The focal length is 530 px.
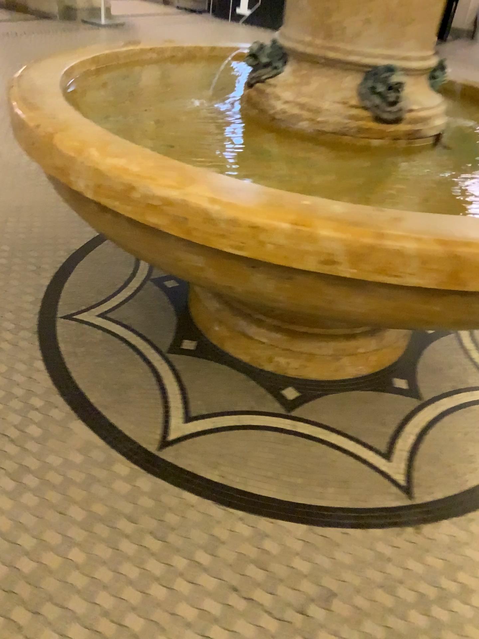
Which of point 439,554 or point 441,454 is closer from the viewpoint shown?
point 439,554

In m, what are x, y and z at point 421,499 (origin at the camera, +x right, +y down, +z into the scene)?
(0.49, 0.50, 1.41)

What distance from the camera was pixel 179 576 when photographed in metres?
1.17

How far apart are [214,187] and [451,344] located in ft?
4.49

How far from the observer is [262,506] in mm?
1337

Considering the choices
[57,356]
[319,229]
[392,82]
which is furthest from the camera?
[57,356]

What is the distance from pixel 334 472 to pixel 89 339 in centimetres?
91

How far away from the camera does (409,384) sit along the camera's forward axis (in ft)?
5.93

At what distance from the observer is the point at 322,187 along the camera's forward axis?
151 centimetres

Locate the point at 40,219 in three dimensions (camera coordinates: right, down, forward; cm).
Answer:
(-93, -44, 247)

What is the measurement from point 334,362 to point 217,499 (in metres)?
0.63

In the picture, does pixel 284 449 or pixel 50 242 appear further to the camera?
pixel 50 242

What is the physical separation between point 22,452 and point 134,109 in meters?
1.08

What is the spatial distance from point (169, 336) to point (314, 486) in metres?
0.74

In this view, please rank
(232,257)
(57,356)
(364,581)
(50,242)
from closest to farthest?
(232,257) < (364,581) < (57,356) < (50,242)

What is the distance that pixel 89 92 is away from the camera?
1734 mm

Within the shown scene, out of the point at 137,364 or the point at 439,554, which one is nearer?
the point at 439,554

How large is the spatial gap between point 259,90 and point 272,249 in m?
0.85

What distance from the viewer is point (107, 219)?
117 centimetres

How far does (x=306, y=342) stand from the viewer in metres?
1.72

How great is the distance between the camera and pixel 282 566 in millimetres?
1218

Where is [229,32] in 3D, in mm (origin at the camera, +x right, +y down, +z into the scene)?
(-41, -1281, 2412)

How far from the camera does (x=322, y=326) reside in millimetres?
1601
